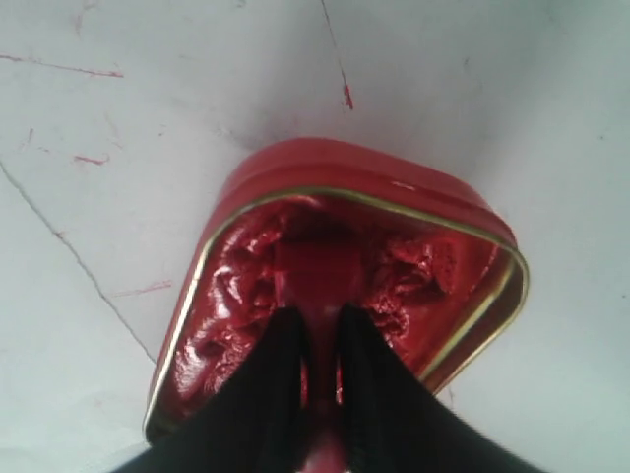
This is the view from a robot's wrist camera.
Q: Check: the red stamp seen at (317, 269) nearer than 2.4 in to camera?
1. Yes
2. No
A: 2.
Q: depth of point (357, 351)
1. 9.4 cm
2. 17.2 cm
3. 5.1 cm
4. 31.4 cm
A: 1.
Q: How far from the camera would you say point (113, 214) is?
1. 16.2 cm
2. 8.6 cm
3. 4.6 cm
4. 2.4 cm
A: 1.
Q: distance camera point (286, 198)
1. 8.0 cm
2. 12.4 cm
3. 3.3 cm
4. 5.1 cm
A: 2.
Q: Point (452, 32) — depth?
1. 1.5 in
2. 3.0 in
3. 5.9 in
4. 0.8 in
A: 3.
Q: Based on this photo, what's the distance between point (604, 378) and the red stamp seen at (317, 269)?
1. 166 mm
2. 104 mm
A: 1.
